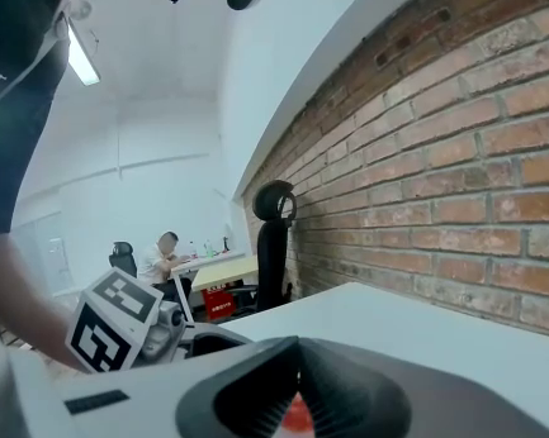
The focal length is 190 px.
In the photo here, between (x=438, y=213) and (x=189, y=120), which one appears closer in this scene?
(x=438, y=213)

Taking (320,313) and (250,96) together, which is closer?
(320,313)

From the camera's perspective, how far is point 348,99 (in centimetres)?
50.8

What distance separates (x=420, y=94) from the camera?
0.30 metres

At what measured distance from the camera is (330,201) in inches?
26.32

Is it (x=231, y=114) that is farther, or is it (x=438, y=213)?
(x=231, y=114)

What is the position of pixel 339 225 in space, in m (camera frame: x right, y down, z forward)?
(0.222, 0.021, 0.637)

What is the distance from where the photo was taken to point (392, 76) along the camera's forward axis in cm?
35.3

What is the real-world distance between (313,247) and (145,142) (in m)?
2.70

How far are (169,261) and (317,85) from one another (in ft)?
6.28

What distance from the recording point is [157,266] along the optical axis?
1.74 m

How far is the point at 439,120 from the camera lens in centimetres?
27.4

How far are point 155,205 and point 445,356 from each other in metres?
2.78

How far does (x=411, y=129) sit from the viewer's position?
338 mm

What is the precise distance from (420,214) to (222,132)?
2.39 m

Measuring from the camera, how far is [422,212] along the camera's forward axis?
338mm

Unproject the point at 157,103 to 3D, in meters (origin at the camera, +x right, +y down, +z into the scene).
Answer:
(-1.688, -1.666, 2.444)

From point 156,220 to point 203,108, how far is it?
1.67 m

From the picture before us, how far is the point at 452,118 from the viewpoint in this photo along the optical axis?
0.25 meters

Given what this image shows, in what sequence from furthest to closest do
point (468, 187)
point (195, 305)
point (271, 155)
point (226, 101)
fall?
1. point (195, 305)
2. point (226, 101)
3. point (271, 155)
4. point (468, 187)

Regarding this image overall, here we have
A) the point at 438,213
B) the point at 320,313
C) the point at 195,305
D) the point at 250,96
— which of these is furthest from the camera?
the point at 195,305

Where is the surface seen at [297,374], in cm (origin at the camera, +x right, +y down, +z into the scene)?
(1.0, 8.7, 8.6)

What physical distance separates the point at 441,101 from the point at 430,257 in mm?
324
